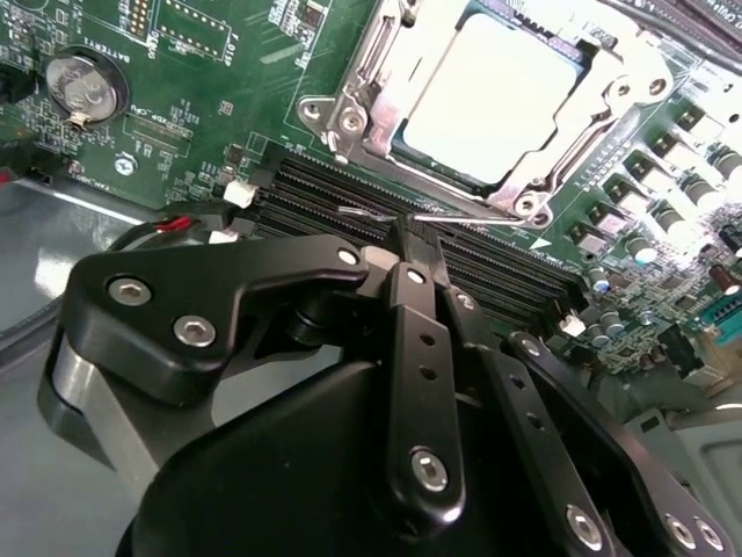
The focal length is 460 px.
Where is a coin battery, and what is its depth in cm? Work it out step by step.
Location: (85, 85)
Edges: (54, 100), (118, 68)
Size in the image = sqrt((118 - 54)**2 + (100 - 68)**2) = 72 px
Real size ~ 2.3 cm
Distance from the camera = focal length * real size / size in the image = 460 * 2.3 / 72 = 14.7 cm
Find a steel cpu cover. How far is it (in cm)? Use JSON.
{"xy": [373, 72], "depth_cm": 13.4}
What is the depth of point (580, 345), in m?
0.23
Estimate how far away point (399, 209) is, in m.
0.17
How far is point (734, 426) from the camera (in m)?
0.18
